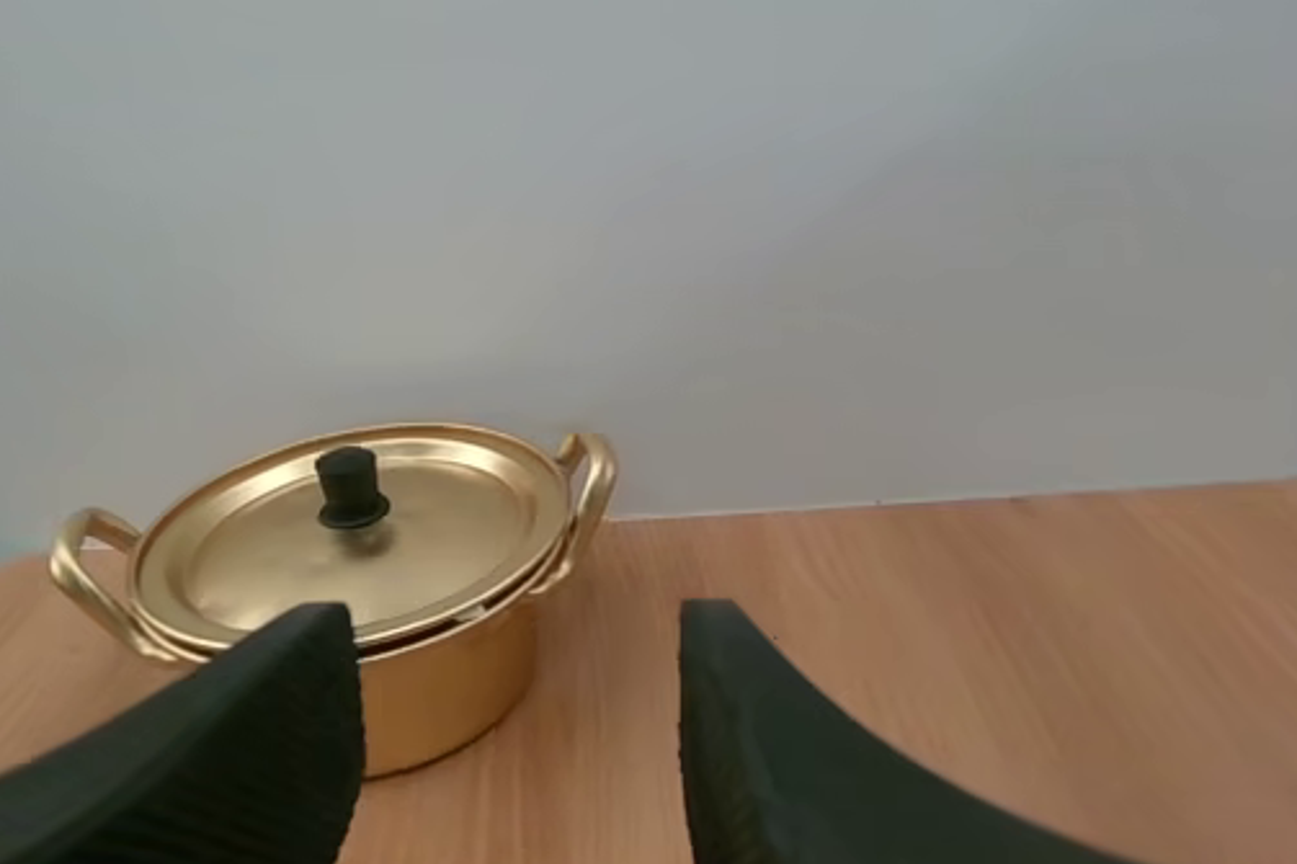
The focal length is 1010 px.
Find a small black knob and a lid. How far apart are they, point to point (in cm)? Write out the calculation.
Small black knob: pixel (346, 470), depth: about 37.4 cm
Lid: pixel (398, 522), depth: about 38.8 cm
Gap in the image plane: about 2.7 cm
Depth gap = 38.8 - 37.4 = 1.4 cm
Straight-line distance = sqrt(gap in the image plane^2 + depth gap^2) = sqrt(2.7^2 + 1.4^2) = 3.0 cm
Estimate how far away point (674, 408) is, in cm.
50.2
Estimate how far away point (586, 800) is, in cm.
35.0
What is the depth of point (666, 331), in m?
0.48
